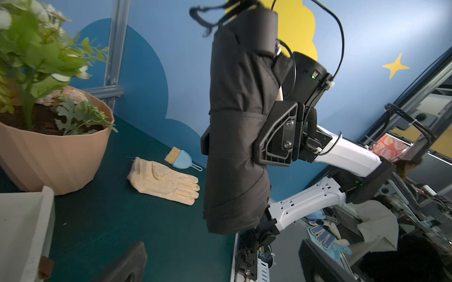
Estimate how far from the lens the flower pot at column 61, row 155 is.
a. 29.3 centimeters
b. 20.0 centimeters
a
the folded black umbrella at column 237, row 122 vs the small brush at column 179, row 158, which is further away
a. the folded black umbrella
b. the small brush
b
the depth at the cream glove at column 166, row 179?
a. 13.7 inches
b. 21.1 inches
b
